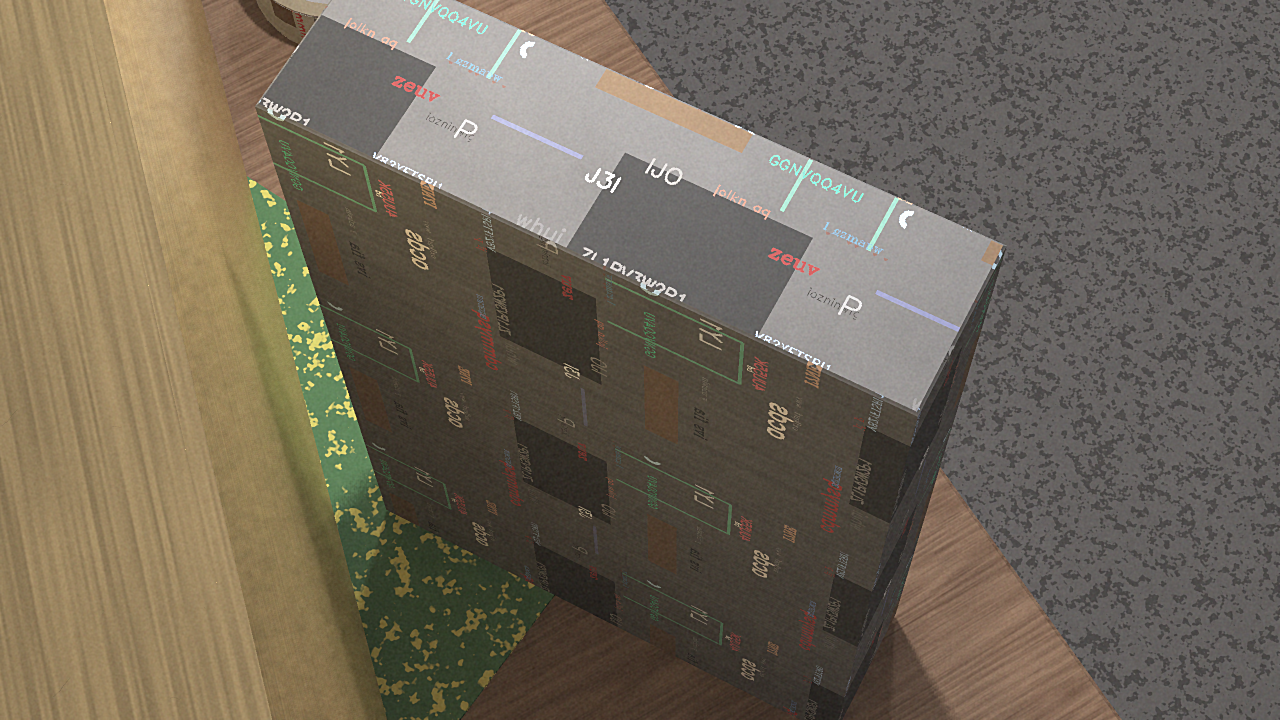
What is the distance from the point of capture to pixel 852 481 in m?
0.578

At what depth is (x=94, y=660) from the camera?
0.371 meters

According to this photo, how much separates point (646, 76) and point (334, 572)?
300mm

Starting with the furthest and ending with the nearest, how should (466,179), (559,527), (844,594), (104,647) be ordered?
1. (559,527)
2. (844,594)
3. (466,179)
4. (104,647)

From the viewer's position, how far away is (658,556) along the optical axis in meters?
0.713

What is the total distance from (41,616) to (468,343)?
0.269 meters

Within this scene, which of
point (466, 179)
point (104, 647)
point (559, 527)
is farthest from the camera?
point (559, 527)

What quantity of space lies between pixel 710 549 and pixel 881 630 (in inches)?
4.60

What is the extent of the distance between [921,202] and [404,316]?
1.000 m

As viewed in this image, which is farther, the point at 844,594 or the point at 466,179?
the point at 844,594

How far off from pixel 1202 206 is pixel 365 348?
1046mm

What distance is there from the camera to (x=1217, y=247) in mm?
1576

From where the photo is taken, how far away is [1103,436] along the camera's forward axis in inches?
59.55

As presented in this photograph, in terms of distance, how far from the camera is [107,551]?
380 millimetres

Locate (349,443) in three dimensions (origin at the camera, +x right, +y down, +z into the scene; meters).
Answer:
(-0.114, 0.033, 0.841)

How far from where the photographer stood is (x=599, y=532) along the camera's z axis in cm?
72.2

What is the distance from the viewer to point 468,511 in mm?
777

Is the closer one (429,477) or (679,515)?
(679,515)

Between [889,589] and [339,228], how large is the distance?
22.9 centimetres

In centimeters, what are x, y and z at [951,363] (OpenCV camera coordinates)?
(8.0, 0.1, 54.6)

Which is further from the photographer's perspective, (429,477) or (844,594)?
(429,477)

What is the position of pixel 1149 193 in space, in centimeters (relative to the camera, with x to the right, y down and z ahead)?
(38.1, -12.4, 159.6)

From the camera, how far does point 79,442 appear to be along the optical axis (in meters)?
0.389
